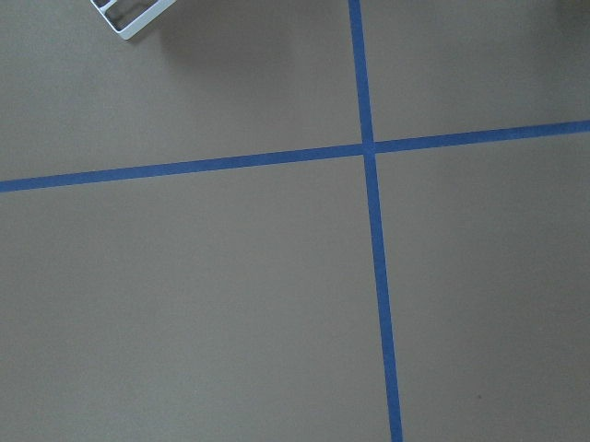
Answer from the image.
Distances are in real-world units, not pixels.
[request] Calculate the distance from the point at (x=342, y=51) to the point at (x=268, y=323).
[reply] 24.5 cm
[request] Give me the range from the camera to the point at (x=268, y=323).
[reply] 37.3 cm
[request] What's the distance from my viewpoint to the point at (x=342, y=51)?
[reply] 37.1 cm
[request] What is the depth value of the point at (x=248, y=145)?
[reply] 37.5 cm
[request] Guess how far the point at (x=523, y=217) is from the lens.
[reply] 36.2 cm
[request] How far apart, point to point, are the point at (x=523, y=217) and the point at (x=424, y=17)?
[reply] 19.1 cm
